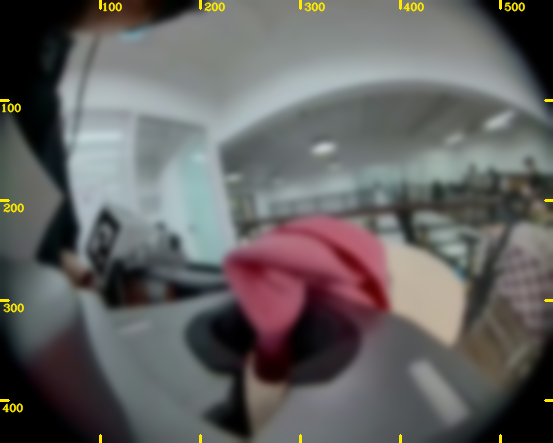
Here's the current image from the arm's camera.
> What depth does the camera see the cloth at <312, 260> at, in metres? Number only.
0.07
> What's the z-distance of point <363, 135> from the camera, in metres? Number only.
4.72
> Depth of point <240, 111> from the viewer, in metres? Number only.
1.46
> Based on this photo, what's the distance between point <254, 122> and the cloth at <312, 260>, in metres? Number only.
1.83
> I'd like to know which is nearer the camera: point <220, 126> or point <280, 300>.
point <280, 300>
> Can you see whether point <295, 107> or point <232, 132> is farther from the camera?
point <232, 132>
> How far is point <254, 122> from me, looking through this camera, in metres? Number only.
1.39
